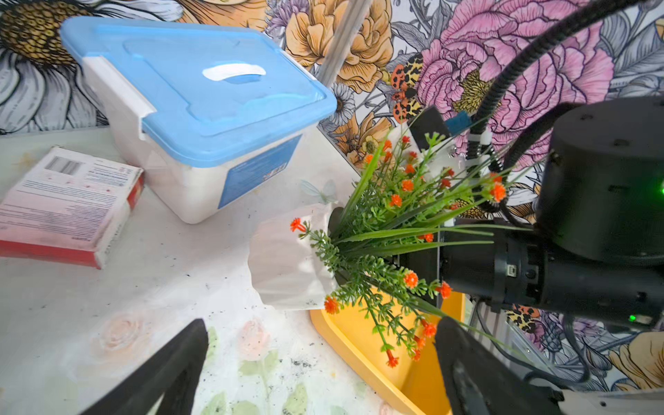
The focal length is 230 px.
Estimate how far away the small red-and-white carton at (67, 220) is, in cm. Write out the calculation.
True span ≈ 13.9 cm
Opposite edges: (62, 262), (77, 152)
Span in pixels = √((77 − 62)² + (262 − 152)²) = 111 px
Depth = focal length × true span ÷ span in pixels = 230 × 13.9 ÷ 111 = 28.8 cm
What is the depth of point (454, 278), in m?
0.179
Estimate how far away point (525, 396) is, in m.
0.062
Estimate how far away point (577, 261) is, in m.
0.142
